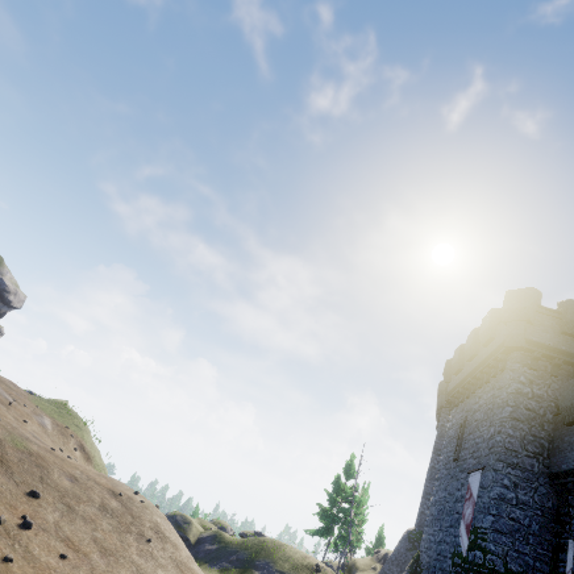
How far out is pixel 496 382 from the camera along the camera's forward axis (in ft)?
67.9

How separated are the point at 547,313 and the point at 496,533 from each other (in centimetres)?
1073

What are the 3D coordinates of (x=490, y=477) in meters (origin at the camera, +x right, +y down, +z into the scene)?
(9.03, 8.46, 17.15)

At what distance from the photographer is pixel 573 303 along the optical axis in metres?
19.9

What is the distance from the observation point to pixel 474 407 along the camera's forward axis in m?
22.8

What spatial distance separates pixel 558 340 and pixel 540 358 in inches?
53.6

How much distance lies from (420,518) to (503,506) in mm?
29728

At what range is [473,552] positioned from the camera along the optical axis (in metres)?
16.0

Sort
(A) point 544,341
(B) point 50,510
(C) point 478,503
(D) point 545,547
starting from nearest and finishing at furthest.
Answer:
(B) point 50,510
(D) point 545,547
(C) point 478,503
(A) point 544,341

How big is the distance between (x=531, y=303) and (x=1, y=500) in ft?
72.0

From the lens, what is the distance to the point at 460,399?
26.4 m

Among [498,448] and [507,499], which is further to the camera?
[498,448]

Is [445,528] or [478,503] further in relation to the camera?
[445,528]

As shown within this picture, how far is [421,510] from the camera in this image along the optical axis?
41.6 m

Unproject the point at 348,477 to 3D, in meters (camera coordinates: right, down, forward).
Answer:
(6.53, 20.12, 41.65)

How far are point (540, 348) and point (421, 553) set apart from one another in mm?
13840

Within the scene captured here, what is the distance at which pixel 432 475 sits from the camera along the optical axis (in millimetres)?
43198

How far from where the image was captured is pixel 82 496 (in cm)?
1355

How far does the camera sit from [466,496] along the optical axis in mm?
18774

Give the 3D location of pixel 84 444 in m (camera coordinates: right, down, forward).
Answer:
(-10.79, 8.63, 22.55)

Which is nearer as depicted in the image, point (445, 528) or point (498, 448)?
point (498, 448)

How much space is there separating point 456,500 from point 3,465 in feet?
65.0

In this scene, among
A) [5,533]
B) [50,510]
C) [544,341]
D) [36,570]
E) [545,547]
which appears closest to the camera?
[36,570]
